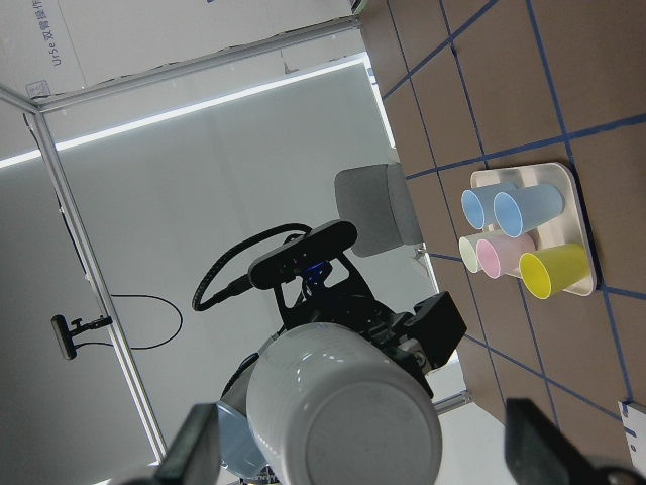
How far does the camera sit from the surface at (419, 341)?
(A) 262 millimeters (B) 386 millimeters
(A)
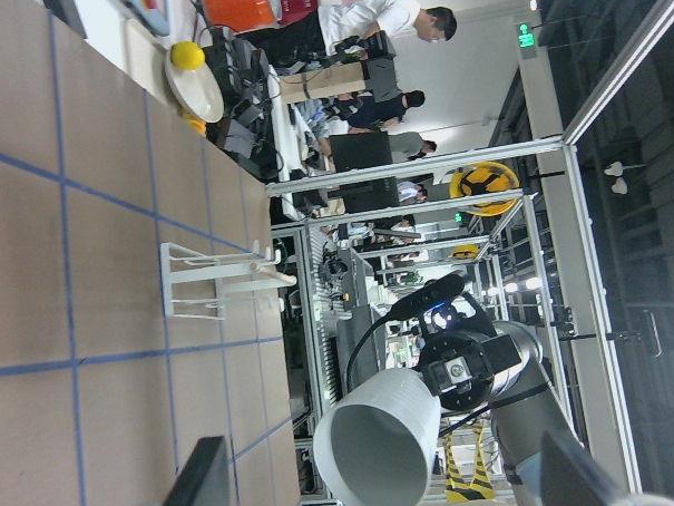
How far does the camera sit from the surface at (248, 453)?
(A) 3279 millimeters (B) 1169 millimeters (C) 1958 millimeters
(B)
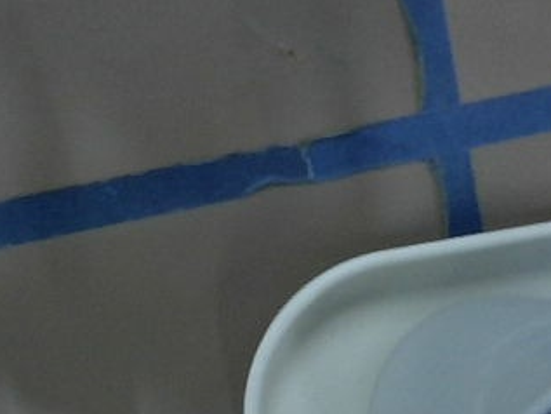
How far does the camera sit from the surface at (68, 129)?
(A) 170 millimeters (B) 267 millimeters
(A)
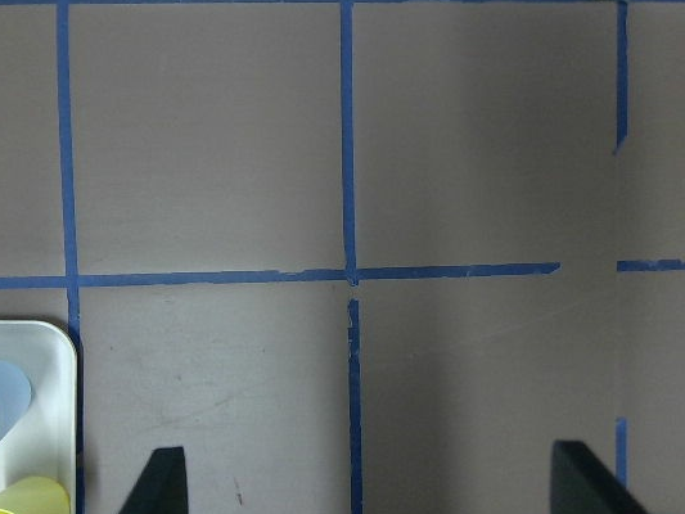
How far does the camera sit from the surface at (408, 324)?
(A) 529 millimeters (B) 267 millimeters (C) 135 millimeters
(A)
